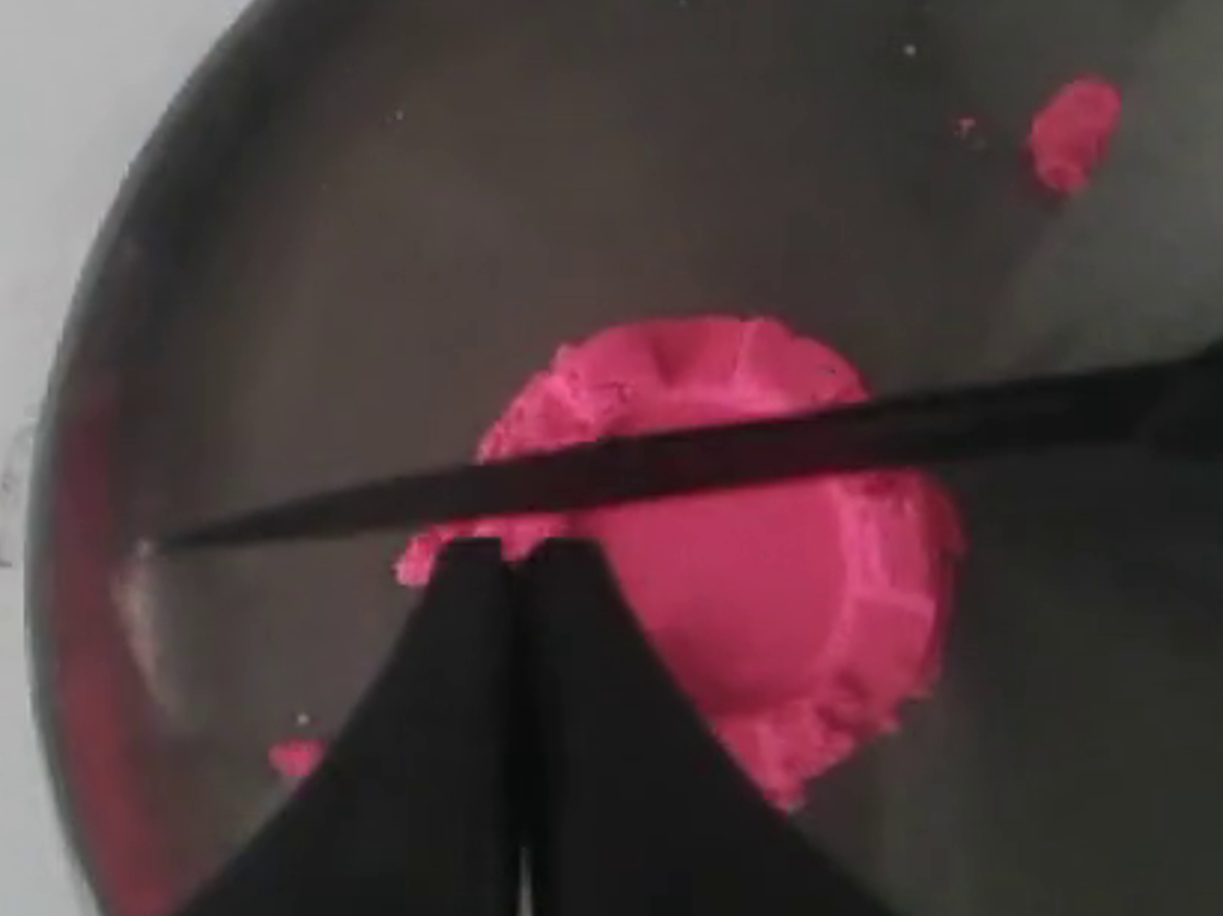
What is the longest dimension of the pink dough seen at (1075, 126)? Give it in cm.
2 centimetres

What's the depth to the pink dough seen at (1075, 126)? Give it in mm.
243 millimetres

